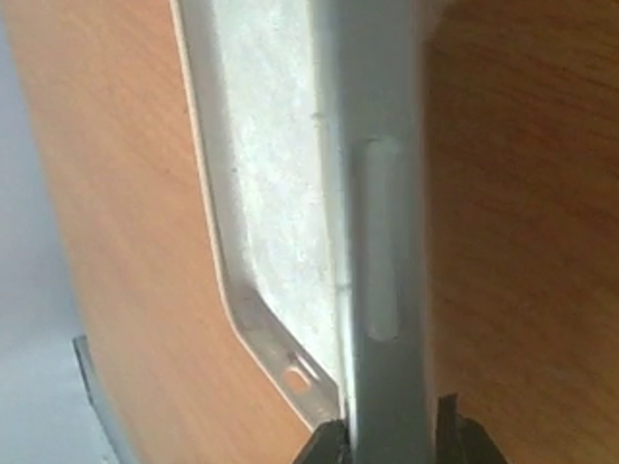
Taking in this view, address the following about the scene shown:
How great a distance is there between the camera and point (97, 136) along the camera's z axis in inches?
15.51

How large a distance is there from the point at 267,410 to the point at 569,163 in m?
0.190

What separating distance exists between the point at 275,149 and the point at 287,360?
60 mm

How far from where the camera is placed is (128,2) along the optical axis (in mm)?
268

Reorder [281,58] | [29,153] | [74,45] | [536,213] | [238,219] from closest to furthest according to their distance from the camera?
1. [536,213]
2. [281,58]
3. [238,219]
4. [74,45]
5. [29,153]

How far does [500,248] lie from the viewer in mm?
119

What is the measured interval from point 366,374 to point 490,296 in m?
0.063

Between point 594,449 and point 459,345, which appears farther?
point 459,345

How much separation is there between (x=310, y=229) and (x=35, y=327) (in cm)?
68.1

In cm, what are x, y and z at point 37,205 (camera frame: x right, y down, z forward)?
(-25.1, -2.5, 73.7)

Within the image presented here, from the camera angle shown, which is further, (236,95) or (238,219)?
(238,219)

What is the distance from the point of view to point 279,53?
0.161 metres

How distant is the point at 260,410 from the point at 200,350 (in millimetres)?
65

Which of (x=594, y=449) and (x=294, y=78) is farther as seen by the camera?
(x=294, y=78)

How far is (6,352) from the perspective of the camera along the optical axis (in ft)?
2.595

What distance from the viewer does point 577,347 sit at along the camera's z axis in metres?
0.109

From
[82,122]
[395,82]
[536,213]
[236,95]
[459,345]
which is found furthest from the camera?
[82,122]

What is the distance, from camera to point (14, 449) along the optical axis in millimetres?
843

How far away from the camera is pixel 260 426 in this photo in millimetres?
282

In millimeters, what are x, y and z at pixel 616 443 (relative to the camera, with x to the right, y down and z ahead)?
(45, 31, 108)

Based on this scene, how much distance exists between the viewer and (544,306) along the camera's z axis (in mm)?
113

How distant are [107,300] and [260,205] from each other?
37.1 cm

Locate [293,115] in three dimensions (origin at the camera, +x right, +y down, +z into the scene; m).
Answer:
(-0.003, -0.025, 0.164)
